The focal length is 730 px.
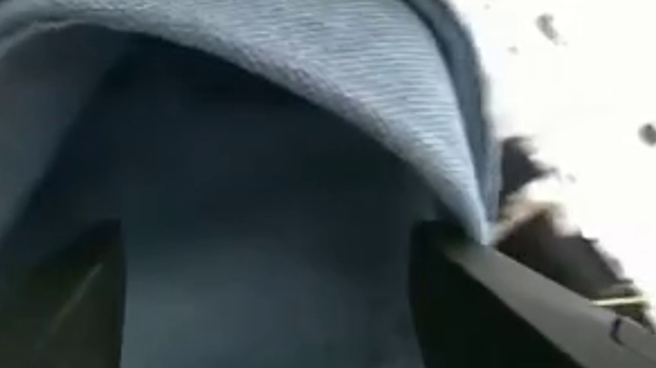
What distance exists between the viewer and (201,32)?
0.09 metres

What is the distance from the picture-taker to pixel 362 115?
0.308ft

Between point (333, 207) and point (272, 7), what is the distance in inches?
1.85

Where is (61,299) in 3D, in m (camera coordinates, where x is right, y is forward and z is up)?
(-0.028, 0.074, -0.012)

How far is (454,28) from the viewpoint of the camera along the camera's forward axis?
106 mm

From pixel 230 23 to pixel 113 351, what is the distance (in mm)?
46

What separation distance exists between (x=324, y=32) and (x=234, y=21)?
0.01 metres

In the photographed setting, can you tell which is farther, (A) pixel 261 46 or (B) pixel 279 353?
(B) pixel 279 353

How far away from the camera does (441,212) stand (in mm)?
117

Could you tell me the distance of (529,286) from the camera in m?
0.09

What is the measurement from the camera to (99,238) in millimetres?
93

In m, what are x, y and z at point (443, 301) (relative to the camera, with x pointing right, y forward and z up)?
(0.014, 0.098, -0.015)

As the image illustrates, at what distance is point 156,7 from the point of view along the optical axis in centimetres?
8.7

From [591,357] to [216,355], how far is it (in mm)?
71

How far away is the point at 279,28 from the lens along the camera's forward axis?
9.2 cm

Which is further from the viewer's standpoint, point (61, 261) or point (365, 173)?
point (365, 173)

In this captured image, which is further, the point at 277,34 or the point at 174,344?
the point at 174,344

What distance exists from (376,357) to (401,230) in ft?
0.07

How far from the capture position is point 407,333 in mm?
129

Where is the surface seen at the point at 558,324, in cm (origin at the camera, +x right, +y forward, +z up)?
(2.2, 7.9, -1.4)

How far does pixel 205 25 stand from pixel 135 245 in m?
0.06
